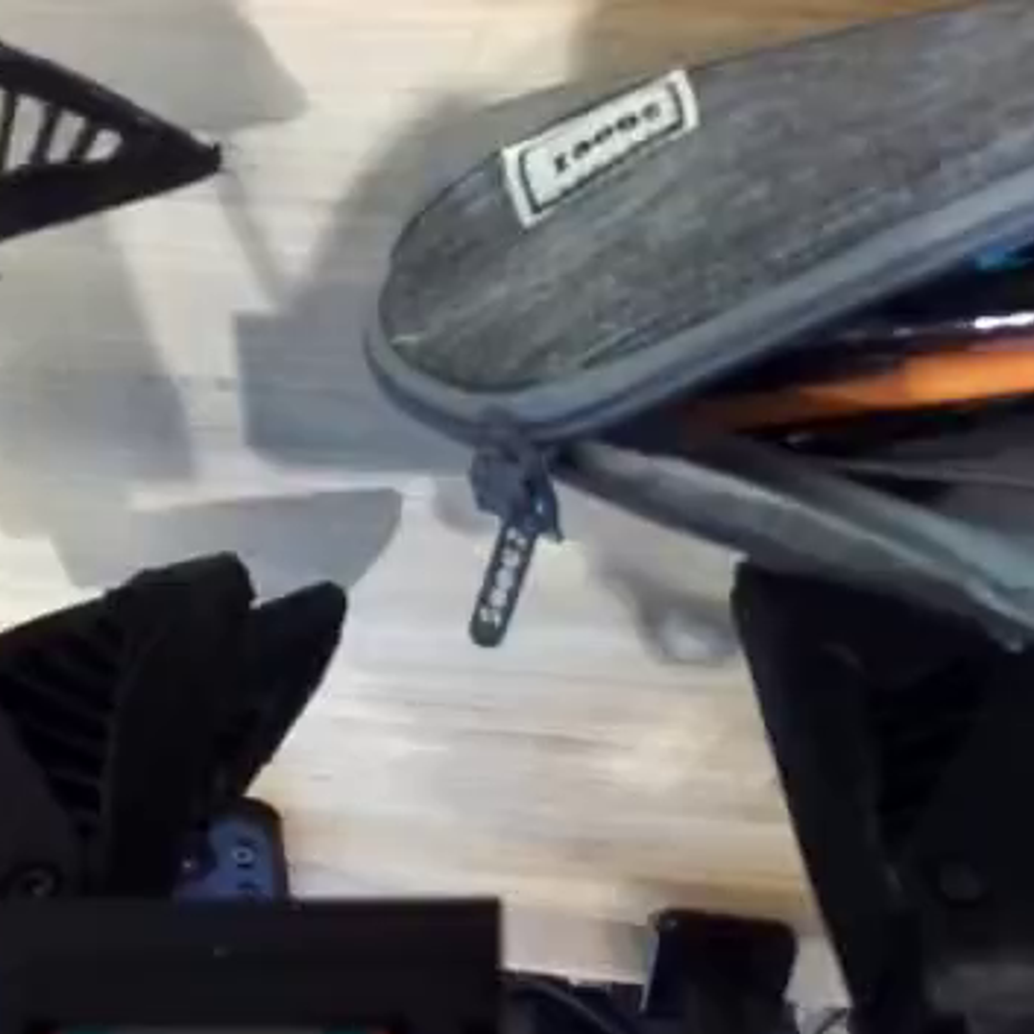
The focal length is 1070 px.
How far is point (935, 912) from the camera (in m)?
0.105
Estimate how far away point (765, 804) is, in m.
0.328
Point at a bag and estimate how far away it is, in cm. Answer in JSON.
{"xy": [678, 229], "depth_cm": 16.6}
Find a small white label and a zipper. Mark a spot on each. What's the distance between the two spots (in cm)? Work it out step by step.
Small white label: pixel (642, 118), depth ≈ 19.3 cm
Zipper: pixel (514, 487), depth ≈ 18.7 cm
Offset in the image plane ≈ 7.1 cm
Depth offset = 19.3 - 18.7 = 0.6 cm
Total distance = sqrt(offset in the image plane^2 + depth offset^2) = sqrt(7.1^2 + 0.6^2) = 7.1 cm
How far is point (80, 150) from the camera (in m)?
0.184
